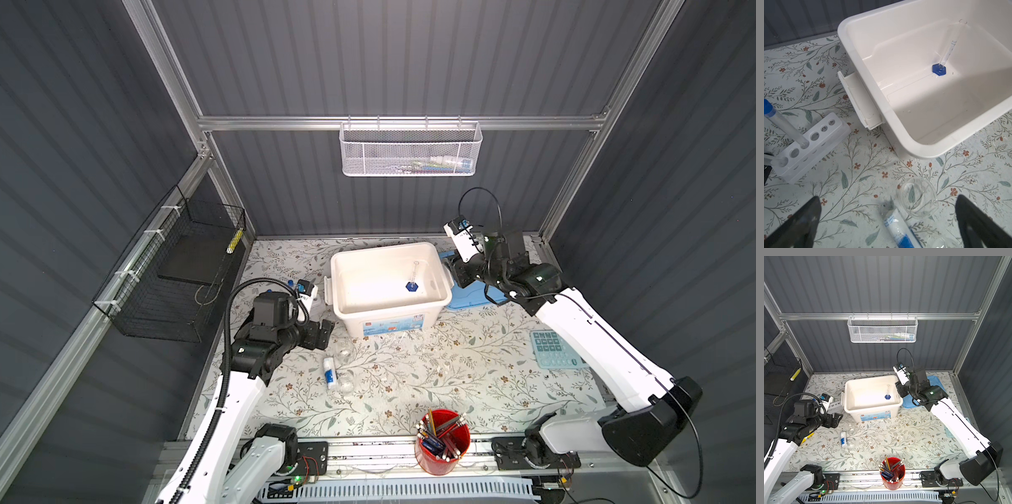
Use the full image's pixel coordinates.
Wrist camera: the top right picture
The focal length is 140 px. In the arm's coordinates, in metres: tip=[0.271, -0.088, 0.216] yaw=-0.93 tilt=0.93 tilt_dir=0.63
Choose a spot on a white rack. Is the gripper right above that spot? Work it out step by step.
White rack: pixel (826, 137)
Going straight down, the gripper lands at: (884, 200)
Offset right in the picture ≈ -0.115 m
Offset up in the picture ≈ 0.103 m
Picture right, in the arm's axes = (cos(yaw), sin(yaw)) = (cos(-0.93), sin(-0.93)) = (0.598, -0.802)
Picture up, in the arm's axes = (-sin(yaw), cos(yaw)) = (0.802, 0.598)
Move = offset right × picture right + offset up × picture up = -0.115 × (0.598, -0.802) + 0.103 × (0.802, 0.598) = (0.014, 0.154) m
New position = tip + move = (0.271, -0.088) + (0.014, 0.154) = (0.285, 0.066) m
Length of the move = √(0.014² + 0.154²) = 0.155 m
Lined up (within 0.02 m)? 0.155 ≥ 0.02, so no
